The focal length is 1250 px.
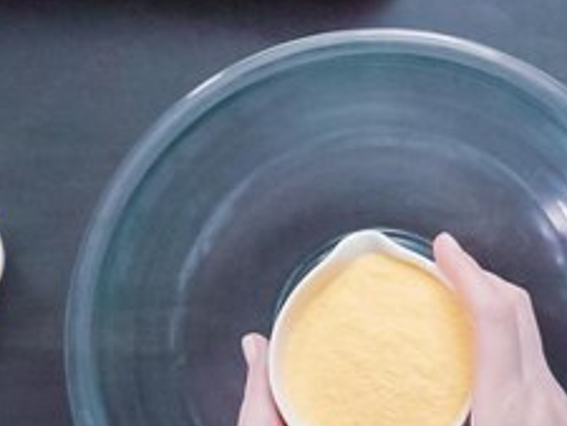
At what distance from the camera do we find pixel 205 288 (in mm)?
832

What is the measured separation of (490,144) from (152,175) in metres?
0.22

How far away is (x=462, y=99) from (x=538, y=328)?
0.53 feet

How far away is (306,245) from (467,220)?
11cm

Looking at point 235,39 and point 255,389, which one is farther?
point 235,39

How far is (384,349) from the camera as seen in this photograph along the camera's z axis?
71 centimetres

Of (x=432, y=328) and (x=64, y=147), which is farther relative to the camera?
(x=64, y=147)

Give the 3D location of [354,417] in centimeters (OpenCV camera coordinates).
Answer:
(4, 12, 71)

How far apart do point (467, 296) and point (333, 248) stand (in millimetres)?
125

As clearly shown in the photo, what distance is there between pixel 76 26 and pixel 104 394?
0.26 m

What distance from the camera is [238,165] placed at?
83 cm

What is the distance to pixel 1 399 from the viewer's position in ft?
2.90

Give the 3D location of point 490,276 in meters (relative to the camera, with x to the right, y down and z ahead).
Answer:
(0.12, 0.04, 0.73)

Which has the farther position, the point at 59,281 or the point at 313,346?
the point at 59,281

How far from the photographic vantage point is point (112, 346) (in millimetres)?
821

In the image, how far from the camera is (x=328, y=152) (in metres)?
0.83

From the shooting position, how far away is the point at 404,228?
82 cm

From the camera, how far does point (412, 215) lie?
0.82 meters

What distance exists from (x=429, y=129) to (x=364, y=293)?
0.15m

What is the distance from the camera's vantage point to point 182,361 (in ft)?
2.72

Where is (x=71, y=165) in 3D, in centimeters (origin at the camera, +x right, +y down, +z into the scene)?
(-15, -3, 89)
